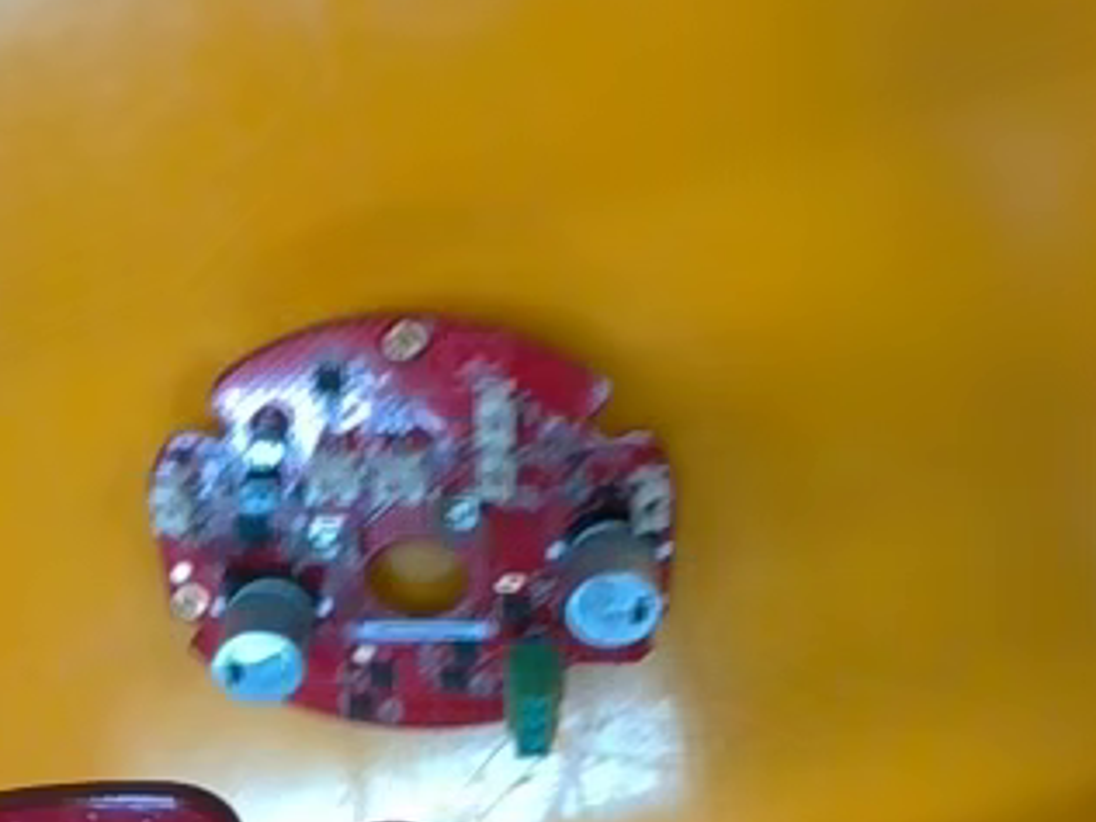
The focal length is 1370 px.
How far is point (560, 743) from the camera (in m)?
0.27
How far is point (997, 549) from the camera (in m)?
0.25
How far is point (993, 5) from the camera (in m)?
0.21
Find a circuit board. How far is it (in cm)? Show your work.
Location: (289, 542)
Edges: (153, 473), (671, 569)
Span in the image = sqrt((671 - 153)^2 + (569 - 473)^2) = 527 px
Real span: about 9.0 cm
Depth = focal length * real span / span in the image = 1370 * 9.0 / 527 = 23.4 cm
